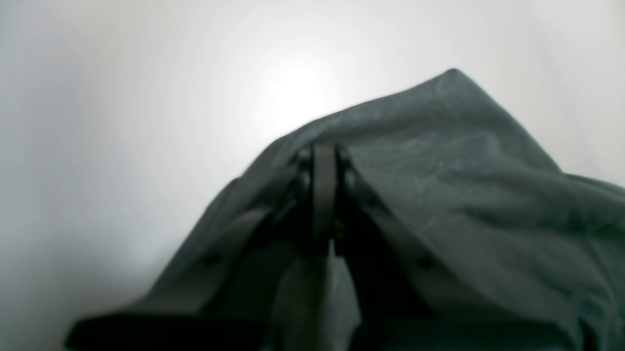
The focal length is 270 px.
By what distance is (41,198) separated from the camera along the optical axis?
0.094 metres

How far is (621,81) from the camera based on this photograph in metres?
0.187

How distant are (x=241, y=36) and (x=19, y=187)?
10.2cm

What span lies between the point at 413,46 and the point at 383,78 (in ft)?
0.089

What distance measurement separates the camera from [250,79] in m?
0.118

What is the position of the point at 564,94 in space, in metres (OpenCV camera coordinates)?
(0.159, -0.054, 0.169)

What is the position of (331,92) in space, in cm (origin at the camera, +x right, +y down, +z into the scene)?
(0.6, -4.1, 12.7)

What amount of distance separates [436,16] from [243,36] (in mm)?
107

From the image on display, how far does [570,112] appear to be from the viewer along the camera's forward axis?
0.555ft

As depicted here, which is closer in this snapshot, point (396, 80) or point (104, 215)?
point (104, 215)

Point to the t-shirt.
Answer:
[464,185]

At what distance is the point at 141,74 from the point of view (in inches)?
4.16

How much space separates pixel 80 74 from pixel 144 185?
49mm

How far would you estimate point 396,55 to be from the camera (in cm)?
13.8

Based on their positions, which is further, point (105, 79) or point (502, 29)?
point (502, 29)

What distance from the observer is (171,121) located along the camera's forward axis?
0.108 metres

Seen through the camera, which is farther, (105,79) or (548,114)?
(548,114)

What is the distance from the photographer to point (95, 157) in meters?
0.100
